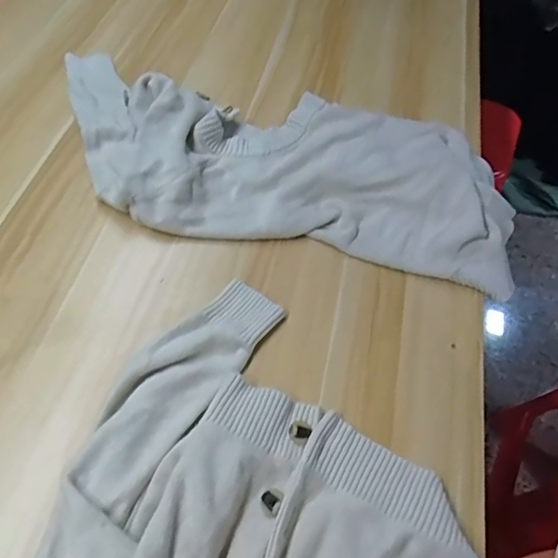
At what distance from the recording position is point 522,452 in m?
1.311

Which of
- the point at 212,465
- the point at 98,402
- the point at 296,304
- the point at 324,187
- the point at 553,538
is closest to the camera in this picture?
the point at 212,465

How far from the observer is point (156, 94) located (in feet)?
2.797

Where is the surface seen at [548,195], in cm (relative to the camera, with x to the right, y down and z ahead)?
(94.9, -29.4, 179.2)

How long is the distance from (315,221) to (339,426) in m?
0.306

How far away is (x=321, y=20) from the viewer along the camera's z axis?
111.1 cm

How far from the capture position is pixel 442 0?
3.588 ft

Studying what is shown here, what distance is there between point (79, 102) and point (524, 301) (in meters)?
1.337

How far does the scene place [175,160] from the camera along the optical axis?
2.439 feet

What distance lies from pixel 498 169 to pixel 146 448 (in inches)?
41.51

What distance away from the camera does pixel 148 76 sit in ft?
2.828

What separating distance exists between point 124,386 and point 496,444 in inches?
43.01

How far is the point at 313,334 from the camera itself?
2.167 ft

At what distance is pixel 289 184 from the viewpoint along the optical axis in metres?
0.770

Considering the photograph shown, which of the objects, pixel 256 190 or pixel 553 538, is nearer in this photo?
pixel 256 190

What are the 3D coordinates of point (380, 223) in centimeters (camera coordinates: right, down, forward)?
(15.2, -8.2, 75.9)

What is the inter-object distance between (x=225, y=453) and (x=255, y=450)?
0.035 meters

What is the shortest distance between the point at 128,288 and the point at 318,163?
341 mm

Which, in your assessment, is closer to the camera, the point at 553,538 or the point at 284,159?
the point at 284,159

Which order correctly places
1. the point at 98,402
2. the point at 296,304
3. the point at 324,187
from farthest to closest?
the point at 324,187
the point at 296,304
the point at 98,402

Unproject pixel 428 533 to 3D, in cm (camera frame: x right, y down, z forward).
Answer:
(15.1, 25.7, 51.5)

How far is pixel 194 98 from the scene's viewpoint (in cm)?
86.2
